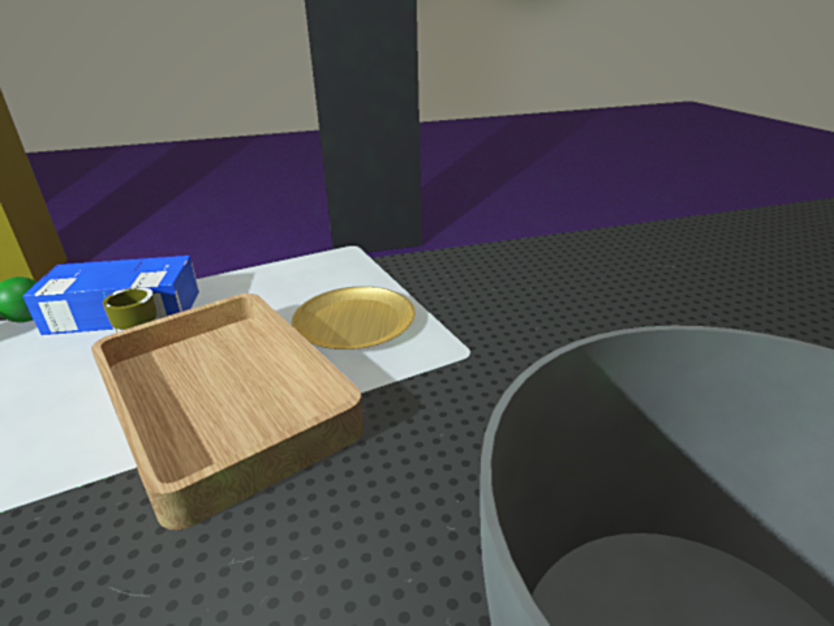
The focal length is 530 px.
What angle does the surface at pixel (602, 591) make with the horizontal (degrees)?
about 0 deg

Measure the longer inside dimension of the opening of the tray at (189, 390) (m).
about 0.24 m

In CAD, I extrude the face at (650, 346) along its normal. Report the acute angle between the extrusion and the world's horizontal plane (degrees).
about 1 deg

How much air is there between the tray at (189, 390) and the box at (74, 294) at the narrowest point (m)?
about 0.04 m

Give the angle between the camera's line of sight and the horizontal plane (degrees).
about 30 deg

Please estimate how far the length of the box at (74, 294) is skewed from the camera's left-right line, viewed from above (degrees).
about 7 deg

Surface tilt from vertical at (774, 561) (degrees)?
about 14 deg

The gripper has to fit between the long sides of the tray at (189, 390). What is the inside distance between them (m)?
about 0.16 m

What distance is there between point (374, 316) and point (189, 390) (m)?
about 0.23 m

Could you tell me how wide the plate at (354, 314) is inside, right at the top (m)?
about 0.14 m

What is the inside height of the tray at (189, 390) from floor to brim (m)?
about 0.03 m

